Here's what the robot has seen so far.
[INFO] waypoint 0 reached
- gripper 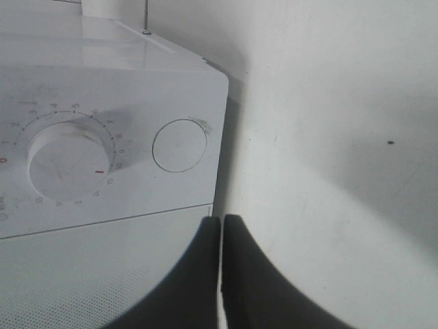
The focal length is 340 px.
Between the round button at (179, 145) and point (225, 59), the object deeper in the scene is point (225, 59).
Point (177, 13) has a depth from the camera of 13 in.
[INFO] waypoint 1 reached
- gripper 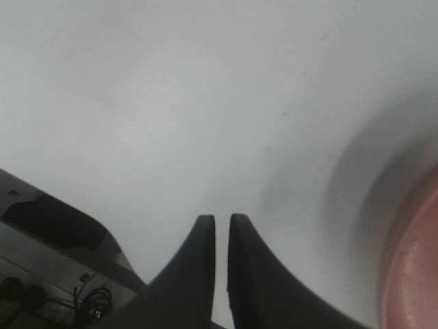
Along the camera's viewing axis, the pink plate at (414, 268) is 8 in out.
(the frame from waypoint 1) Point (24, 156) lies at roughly 9 in from the camera.
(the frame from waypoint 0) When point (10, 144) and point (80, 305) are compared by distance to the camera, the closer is point (10, 144).
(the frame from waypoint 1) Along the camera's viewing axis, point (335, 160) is 8 in out.
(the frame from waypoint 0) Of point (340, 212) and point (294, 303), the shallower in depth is point (294, 303).
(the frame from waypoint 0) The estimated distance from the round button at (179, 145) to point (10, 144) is 3 in.
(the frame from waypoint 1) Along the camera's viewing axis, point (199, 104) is 8 in out.
